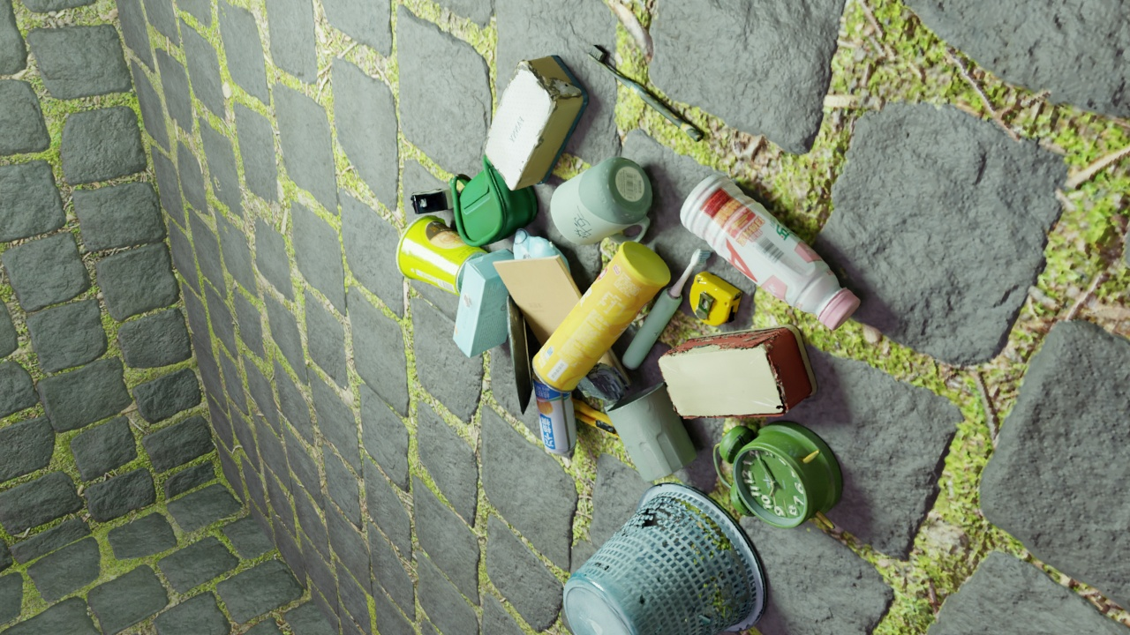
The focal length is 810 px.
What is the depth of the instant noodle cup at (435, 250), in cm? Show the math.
Edges: (397, 245), (460, 286)
Physical size: about 11.7 cm
Size in pixels = sqrt((460 - 397)^2 + (286 - 245)^2) = 75 px
Distance = focal length * physical size / size in pixels = 810 * 11.7 / 75 = 126.4 cm
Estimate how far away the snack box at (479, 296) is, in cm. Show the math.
Edges: (486, 253), (479, 354)
Physical size: about 15.7 cm
Size in pixels = sqrt((486 - 479)^2 + (354 - 253)^2) = 101 px
Distance = focal length * physical size / size in pixels = 810 * 15.7 / 101 = 125.9 cm
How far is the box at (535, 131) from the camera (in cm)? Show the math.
Edges: (564, 63), (503, 178)
Physical size: about 16.8 cm
Size in pixels = sqrt((564 - 503)^2 + (178 - 63)^2) = 130 px
Distance = focal length * physical size / size in pixels = 810 * 16.8 / 130 = 104.7 cm
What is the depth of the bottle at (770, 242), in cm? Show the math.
Edges: (692, 190), (848, 318)
Physical size: about 20.4 cm
Size in pixels = sqrt((848 - 692)^2 + (318 - 190)^2) = 202 px
Distance = focal length * physical size / size in pixels = 810 * 20.4 / 202 = 81.8 cm
